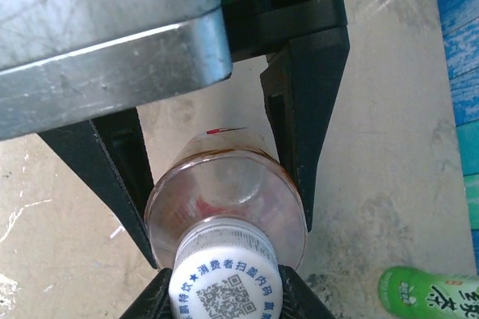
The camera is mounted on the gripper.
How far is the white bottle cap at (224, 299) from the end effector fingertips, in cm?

1.8 cm.

